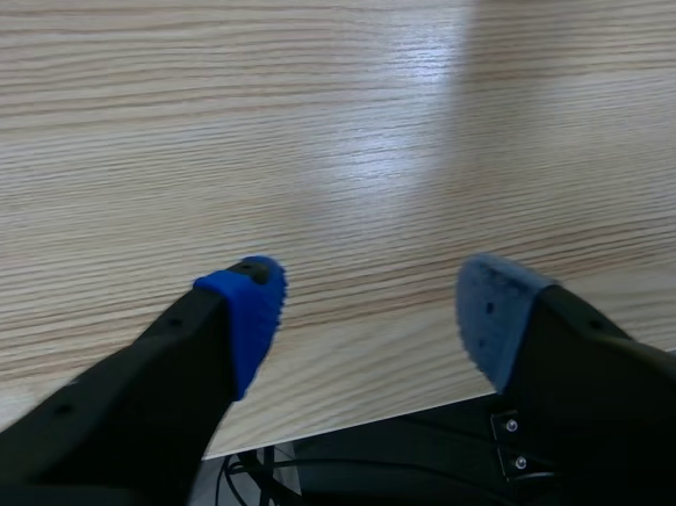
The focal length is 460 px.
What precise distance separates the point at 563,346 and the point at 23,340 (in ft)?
0.533

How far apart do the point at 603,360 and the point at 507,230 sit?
0.342 feet

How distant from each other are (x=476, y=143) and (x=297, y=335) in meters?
0.107

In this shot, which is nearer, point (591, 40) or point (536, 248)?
point (536, 248)

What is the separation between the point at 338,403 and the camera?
16.1 cm

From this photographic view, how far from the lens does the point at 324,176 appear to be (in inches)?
6.97

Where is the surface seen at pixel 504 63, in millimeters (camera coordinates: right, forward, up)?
(73, 199, 83)

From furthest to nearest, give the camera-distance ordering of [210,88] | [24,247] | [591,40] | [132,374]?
[591,40]
[210,88]
[24,247]
[132,374]

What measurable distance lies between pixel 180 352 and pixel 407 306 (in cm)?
10.1

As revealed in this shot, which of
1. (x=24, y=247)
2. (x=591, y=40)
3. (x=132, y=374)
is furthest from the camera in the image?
(x=591, y=40)

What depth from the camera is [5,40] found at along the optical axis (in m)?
0.169

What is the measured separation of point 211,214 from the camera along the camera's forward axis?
16.8 centimetres

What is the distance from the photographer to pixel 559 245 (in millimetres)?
186

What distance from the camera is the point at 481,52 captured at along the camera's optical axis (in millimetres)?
198

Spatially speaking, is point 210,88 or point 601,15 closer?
point 210,88

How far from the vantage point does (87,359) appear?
0.152 m

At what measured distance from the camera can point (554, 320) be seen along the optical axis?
98 millimetres

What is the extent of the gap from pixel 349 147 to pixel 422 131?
0.032 meters

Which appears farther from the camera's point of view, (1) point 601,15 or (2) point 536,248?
(1) point 601,15

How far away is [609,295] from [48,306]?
0.211 metres

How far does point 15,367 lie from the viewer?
0.487 feet

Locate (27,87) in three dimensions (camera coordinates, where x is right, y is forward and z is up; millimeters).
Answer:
(-115, 167, 61)

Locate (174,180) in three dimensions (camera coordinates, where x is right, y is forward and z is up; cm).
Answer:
(-6.0, 16.8, 2.7)
